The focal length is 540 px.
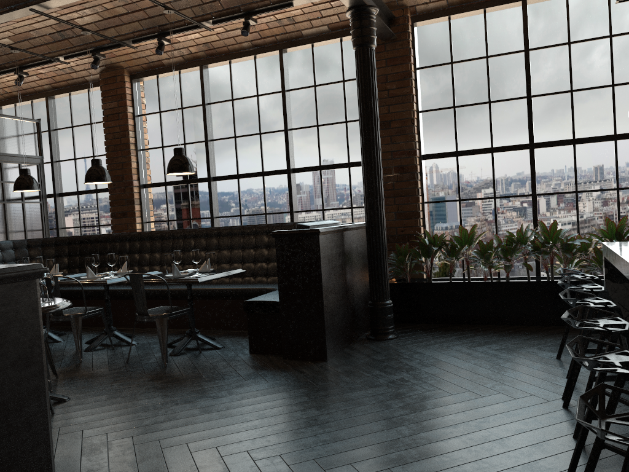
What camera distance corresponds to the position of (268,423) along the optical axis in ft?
11.1

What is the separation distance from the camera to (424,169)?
647 cm

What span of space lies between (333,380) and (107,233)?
4.86 m

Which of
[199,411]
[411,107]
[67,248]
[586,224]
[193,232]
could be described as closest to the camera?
[199,411]

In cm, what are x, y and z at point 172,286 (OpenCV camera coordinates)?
(-176, 62, 679)

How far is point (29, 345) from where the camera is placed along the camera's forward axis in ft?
6.71

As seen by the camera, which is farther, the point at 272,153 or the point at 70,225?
the point at 70,225

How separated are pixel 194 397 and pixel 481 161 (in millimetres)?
4096

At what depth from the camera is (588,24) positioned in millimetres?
5706

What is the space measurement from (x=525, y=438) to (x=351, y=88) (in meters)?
4.87

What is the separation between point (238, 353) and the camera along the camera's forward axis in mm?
5233

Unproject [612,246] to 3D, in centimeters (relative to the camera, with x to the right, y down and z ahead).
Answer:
(219, 7, 400)

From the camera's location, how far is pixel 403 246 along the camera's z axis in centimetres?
621

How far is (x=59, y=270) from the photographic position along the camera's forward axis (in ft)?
25.7

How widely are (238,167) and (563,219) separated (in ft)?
13.5

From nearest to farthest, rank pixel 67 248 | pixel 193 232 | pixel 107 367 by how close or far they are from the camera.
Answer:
pixel 107 367 → pixel 193 232 → pixel 67 248

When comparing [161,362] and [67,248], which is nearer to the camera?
[161,362]

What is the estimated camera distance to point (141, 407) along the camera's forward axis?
385cm

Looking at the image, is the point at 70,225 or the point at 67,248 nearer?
the point at 67,248

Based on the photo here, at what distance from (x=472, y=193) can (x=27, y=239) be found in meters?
6.11

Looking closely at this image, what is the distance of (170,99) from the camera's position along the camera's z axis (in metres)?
7.82

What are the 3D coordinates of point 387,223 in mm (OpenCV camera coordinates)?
(871, -149, 6467)

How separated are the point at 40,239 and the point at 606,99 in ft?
24.5
